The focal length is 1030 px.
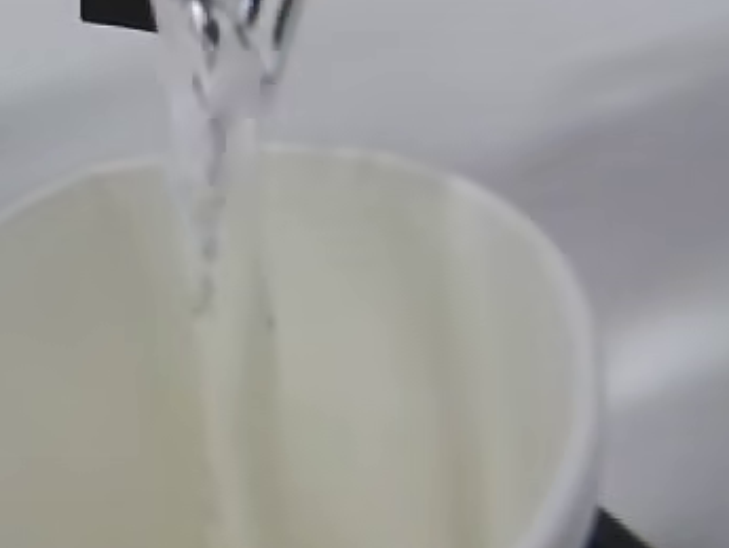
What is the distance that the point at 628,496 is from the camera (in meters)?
0.225

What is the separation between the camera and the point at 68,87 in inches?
18.50

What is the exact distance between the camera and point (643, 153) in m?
0.347

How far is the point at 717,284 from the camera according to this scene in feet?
0.929

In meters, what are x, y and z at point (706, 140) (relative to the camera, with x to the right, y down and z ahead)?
(0.108, -0.042, 0.347)

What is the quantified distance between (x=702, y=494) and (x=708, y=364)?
0.142 feet

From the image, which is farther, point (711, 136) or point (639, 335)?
point (711, 136)

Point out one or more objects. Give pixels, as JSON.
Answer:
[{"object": "water stream", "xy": [218, 248]}]

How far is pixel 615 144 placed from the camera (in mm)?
354

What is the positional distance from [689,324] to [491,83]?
0.544 ft

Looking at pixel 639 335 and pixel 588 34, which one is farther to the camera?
pixel 588 34

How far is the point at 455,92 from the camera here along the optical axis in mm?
408

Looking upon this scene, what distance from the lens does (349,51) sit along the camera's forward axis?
45.6cm

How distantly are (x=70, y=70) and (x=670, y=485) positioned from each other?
0.360 metres

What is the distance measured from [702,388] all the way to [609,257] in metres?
0.060

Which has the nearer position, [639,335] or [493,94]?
[639,335]

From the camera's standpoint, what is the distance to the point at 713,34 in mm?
414

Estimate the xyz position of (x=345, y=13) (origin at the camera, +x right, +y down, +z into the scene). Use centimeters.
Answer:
(-0.9, -12.2, 49.6)
